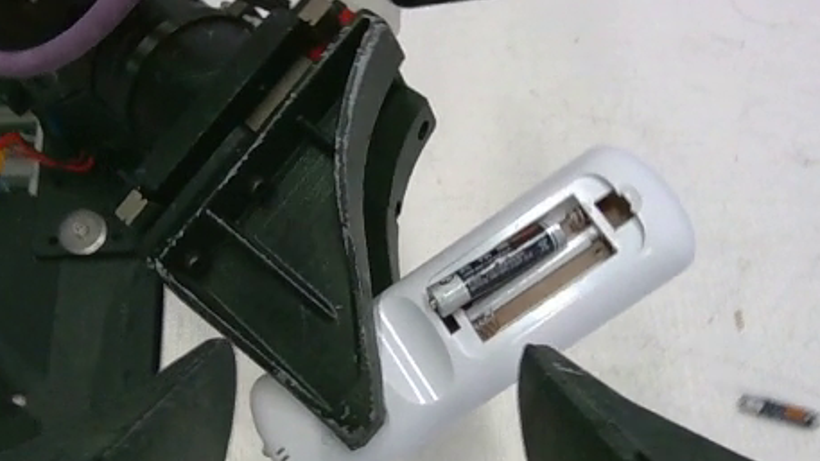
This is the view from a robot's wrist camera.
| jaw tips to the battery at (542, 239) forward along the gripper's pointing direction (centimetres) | 5.6 |
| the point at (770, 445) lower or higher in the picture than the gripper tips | lower |
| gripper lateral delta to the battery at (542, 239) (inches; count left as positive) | -1.8 |
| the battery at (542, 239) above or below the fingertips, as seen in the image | above |
